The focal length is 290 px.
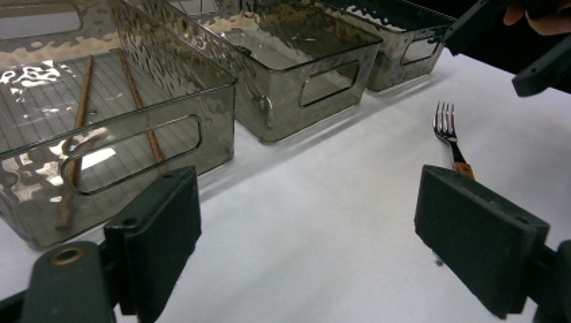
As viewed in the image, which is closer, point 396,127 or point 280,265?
point 280,265

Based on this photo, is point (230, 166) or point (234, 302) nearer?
point (234, 302)

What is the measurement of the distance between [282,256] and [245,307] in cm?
4.0

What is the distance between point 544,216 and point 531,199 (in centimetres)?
1.8

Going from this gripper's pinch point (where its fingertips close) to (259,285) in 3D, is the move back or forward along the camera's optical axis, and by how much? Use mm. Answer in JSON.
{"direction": "forward", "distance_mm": 66}

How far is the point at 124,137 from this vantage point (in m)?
0.170

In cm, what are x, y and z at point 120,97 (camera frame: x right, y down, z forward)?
(-17.1, -6.7, 30.1)

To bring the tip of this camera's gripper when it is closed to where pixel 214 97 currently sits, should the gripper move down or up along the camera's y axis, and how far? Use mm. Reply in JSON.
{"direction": "up", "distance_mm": 51}

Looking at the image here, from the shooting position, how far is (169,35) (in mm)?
257

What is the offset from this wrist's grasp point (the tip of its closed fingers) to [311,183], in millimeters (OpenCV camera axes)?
(13, 11, 134)

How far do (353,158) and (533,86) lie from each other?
5.51 inches

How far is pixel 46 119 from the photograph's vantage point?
264mm

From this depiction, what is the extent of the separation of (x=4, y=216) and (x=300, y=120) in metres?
0.221

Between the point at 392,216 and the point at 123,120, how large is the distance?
0.201 metres

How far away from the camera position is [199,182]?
0.234m

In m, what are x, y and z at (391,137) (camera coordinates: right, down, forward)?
(0.112, -0.026, 0.310)

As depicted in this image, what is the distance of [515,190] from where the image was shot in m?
0.272

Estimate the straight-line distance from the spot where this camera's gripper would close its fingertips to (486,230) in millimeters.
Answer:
60

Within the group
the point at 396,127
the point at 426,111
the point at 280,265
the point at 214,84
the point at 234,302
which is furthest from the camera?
the point at 426,111

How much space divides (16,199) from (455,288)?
0.263 metres

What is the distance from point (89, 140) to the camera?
15.6cm

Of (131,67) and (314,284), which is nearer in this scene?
(314,284)

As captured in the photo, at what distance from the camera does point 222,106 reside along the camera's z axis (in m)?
0.210

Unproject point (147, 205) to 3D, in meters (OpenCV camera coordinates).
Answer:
(-0.034, 0.011, 0.072)

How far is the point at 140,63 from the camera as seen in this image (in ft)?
1.117

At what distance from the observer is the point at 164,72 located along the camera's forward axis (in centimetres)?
29.6

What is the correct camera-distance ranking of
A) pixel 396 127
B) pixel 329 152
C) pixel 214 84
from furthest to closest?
1. pixel 396 127
2. pixel 329 152
3. pixel 214 84
